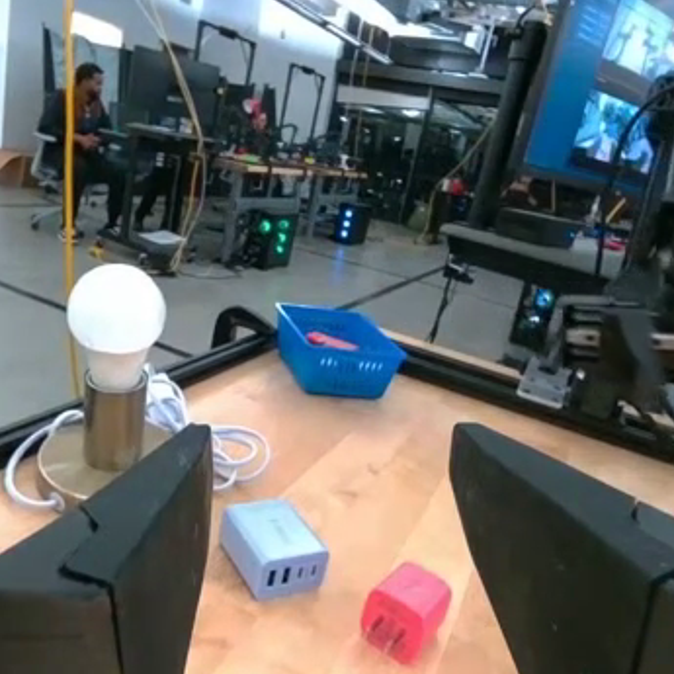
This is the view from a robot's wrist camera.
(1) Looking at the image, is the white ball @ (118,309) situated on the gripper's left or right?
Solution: Left.
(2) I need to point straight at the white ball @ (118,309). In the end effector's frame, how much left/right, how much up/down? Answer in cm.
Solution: Left: 10.2 centimeters / down: 5.9 centimeters.
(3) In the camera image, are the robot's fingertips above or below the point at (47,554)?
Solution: Above.
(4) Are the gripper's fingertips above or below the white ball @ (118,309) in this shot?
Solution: Below.
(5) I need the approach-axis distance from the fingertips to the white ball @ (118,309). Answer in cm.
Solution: About 26.3 centimeters.
